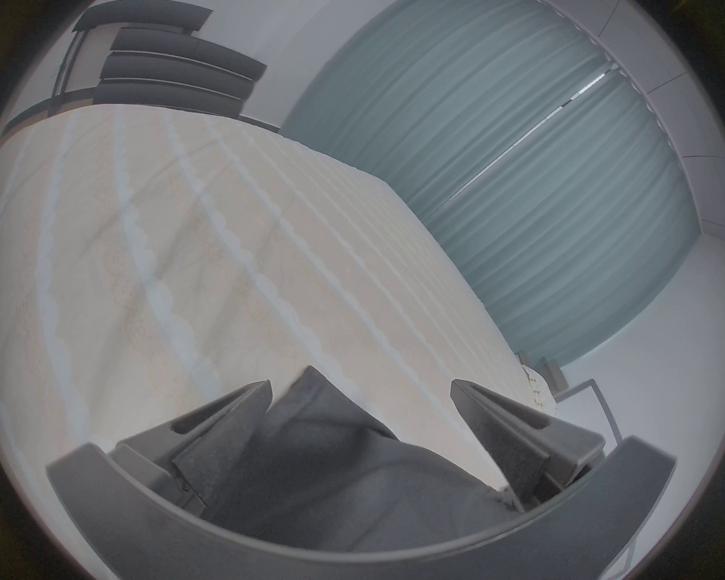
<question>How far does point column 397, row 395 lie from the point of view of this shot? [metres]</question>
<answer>0.19 metres</answer>
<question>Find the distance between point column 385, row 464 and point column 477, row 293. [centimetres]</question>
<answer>150 centimetres</answer>
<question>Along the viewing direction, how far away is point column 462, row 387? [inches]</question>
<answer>3 inches</answer>
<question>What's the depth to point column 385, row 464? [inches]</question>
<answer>5 inches</answer>
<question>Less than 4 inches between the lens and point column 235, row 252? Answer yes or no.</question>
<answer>no</answer>
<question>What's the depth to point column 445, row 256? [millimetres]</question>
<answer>919 millimetres</answer>
